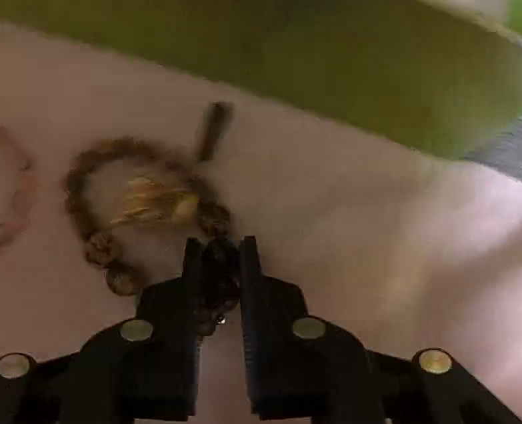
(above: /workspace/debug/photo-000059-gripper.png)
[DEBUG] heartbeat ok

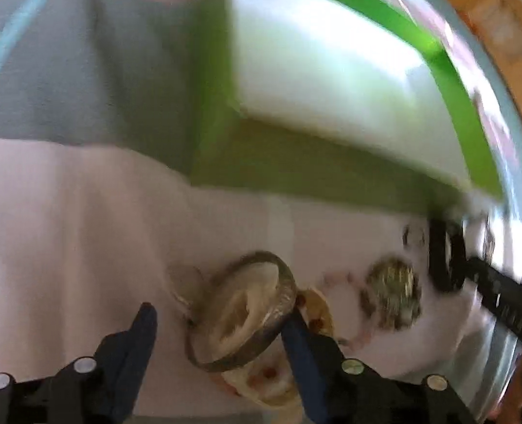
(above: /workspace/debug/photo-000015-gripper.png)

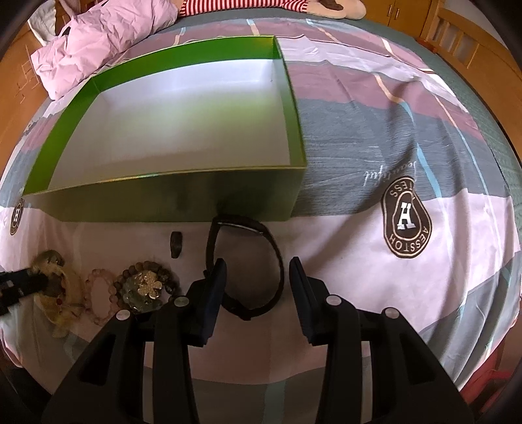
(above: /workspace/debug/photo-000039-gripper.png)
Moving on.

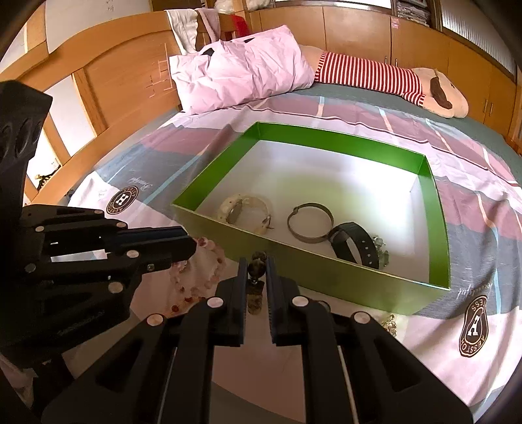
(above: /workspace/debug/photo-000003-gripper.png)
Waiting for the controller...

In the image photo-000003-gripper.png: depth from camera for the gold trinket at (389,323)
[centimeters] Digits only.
14.4
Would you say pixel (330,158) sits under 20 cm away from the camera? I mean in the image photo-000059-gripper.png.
Yes
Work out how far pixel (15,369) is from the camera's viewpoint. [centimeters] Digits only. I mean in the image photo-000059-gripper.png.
6.4
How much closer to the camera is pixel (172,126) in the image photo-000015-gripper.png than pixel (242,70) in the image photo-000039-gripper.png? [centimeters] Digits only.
3.9
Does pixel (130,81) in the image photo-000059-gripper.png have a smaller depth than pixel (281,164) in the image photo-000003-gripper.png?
Yes
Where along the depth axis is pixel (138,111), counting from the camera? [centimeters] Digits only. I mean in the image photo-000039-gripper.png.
21.9
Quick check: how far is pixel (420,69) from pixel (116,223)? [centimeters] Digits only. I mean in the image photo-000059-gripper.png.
10.4
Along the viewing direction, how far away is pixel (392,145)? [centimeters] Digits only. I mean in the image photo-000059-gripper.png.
14.2
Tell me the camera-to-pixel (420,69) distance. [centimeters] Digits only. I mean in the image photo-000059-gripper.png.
9.7
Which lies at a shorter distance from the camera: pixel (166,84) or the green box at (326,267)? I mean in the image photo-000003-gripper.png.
green box at (326,267)
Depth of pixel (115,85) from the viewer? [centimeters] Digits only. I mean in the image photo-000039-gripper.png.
19.5
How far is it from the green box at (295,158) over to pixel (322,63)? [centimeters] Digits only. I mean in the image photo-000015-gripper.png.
16.5
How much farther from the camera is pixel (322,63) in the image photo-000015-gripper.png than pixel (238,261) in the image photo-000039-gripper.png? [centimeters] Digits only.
11.8
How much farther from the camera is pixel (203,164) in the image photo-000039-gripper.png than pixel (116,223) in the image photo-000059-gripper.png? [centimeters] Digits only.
4.9
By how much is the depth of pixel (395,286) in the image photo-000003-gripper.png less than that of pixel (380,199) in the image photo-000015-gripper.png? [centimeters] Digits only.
10.4
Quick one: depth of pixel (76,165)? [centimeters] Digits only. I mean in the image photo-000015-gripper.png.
14.1
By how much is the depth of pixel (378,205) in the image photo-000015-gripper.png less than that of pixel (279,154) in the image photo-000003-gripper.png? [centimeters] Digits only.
9.5
